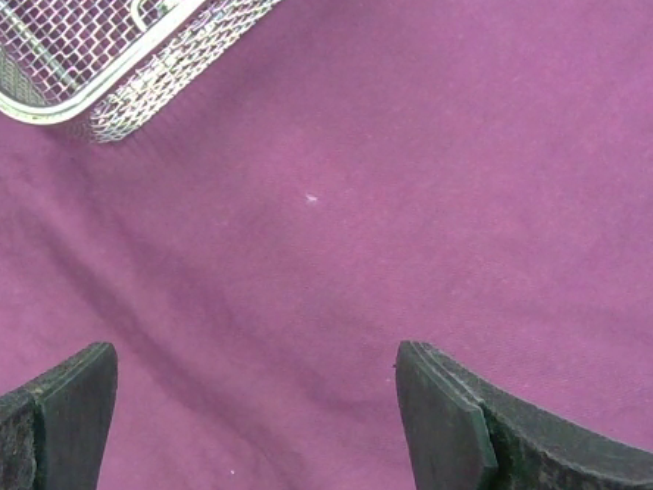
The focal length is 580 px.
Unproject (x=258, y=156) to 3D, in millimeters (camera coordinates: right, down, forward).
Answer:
(-32, -40, 269)

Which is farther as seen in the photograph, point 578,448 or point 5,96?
point 5,96

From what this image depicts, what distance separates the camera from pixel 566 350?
26.3 centimetres

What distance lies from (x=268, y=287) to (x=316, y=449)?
77 millimetres

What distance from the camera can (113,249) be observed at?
26.3 cm

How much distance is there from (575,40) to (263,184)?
154 mm

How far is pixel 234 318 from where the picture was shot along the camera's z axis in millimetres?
263

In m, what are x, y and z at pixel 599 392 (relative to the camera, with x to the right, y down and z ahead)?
(0.121, 0.066, 0.262)

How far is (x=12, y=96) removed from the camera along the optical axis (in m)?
0.21

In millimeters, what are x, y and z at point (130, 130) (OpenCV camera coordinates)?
(-89, -52, 260)

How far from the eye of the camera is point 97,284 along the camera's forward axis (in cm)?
26.2

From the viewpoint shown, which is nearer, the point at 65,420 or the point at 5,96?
the point at 65,420

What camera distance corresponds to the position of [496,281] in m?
0.27

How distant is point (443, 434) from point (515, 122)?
19.5 centimetres

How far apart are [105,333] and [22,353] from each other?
1.63 inches

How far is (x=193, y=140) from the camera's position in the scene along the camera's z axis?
269mm

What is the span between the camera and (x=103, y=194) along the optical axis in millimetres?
266

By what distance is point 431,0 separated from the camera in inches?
10.80

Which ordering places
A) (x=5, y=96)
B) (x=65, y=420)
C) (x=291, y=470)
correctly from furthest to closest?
(x=291, y=470) → (x=5, y=96) → (x=65, y=420)

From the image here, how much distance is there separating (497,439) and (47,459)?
0.08 m

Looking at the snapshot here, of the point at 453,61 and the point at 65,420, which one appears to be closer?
the point at 65,420

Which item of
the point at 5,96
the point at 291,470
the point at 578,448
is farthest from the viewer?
the point at 291,470

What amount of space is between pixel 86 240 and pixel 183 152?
2.41 inches
